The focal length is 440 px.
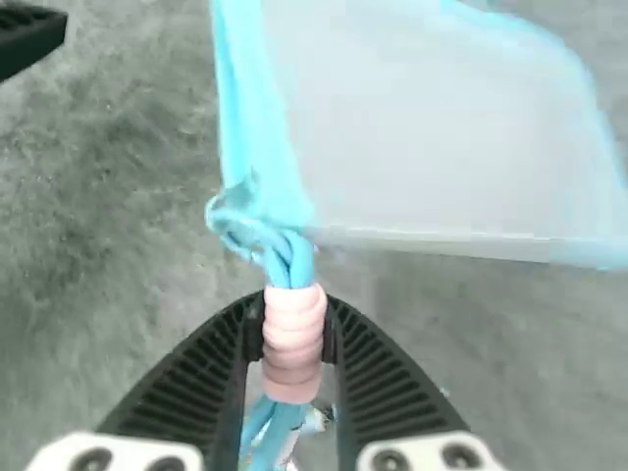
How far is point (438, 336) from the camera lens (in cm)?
25.4

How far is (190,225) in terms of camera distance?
0.23m

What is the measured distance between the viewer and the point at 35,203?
0.22 m

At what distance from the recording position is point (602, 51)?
26.3 cm

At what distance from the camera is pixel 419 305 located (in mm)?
252

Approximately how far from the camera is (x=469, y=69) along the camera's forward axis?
22.7cm

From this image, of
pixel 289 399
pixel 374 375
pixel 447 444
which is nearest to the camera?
pixel 447 444

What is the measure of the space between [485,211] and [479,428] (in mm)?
132

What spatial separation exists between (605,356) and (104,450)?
29.2cm

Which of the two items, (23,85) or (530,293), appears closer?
(23,85)

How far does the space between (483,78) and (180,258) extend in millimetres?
181

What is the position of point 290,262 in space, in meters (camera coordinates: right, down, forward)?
(-0.009, 0.008, 0.125)

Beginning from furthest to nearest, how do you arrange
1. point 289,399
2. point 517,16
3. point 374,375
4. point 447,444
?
point 517,16, point 289,399, point 374,375, point 447,444

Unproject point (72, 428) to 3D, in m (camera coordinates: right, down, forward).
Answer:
(-0.127, 0.097, 0.223)

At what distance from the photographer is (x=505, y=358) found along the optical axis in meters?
0.26

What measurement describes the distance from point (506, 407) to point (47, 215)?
0.891 ft

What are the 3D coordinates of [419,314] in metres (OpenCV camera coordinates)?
(0.054, 0.045, 0.252)

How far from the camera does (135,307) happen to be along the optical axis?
0.742 feet

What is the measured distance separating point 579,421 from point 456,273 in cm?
12.2

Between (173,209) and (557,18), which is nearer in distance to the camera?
(173,209)

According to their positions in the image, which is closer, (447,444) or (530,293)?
(447,444)

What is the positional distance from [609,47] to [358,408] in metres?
0.28

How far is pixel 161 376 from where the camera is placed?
91 millimetres
